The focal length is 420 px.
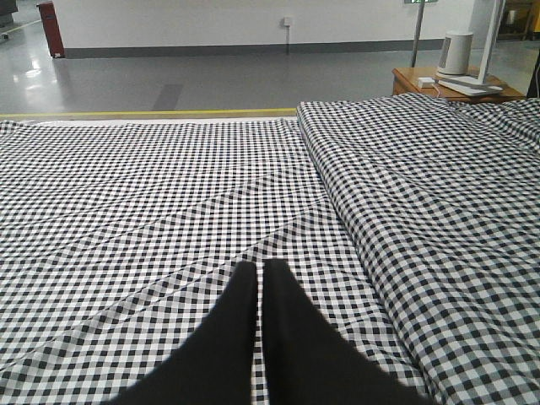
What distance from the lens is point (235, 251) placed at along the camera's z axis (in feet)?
2.748

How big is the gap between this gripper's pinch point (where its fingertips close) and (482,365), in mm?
501

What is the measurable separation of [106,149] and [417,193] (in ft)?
3.005

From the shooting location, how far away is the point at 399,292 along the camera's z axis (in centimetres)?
64.6

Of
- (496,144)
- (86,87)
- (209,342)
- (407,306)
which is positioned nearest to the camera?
(209,342)

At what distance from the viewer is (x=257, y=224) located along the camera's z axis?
918 mm

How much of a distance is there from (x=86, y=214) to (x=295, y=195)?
0.495 m

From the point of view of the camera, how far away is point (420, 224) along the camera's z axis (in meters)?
0.770

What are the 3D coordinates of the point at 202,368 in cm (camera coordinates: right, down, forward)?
(-0.9, 2.9, 6.6)

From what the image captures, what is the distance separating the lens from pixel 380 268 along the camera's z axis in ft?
2.311

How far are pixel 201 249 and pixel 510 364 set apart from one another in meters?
0.549

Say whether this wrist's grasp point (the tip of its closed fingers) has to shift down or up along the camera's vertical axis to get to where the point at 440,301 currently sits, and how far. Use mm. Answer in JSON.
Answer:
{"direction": "down", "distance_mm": 134}

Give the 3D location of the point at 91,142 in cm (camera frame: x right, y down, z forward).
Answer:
(-54.8, -14.2, 134.2)

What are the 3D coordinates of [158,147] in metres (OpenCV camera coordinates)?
(-0.324, -0.122, 1.300)

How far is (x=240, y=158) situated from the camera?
1.217m

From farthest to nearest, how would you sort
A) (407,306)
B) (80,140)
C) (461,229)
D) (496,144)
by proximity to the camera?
(80,140), (496,144), (461,229), (407,306)

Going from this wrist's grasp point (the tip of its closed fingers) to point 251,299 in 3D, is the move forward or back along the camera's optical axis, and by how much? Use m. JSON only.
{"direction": "back", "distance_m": 0.029}

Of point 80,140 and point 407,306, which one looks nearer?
point 407,306

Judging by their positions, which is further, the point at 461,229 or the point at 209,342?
the point at 461,229

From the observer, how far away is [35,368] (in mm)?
600

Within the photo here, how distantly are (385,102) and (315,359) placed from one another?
138.7 centimetres

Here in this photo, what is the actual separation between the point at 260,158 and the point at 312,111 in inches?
10.54

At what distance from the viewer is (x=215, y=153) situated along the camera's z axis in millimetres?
1252

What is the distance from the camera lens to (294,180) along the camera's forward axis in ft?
3.560

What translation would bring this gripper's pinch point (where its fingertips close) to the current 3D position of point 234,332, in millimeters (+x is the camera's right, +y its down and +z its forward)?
(-5, -3, -43)

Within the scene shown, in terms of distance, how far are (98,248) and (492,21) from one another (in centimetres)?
163.0
